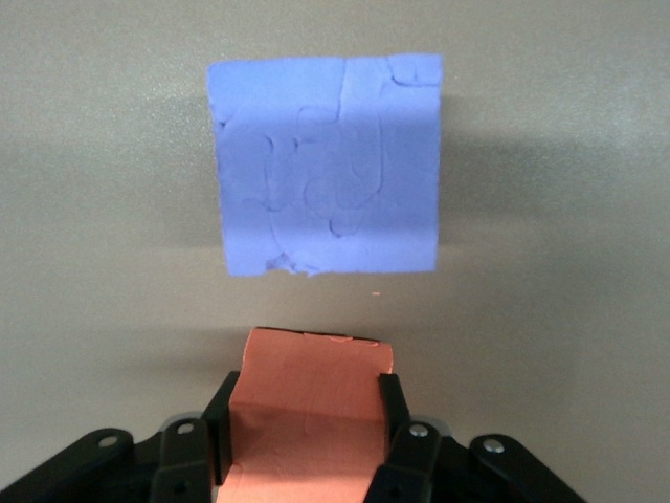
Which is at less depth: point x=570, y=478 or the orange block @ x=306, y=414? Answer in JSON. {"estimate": "orange block @ x=306, y=414"}
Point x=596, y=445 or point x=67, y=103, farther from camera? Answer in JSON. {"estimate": "point x=596, y=445"}
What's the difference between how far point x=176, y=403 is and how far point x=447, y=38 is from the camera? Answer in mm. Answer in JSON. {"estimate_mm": 41}
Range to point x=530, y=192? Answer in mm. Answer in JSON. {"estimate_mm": 172}
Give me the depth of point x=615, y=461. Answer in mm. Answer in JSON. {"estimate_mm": 207}
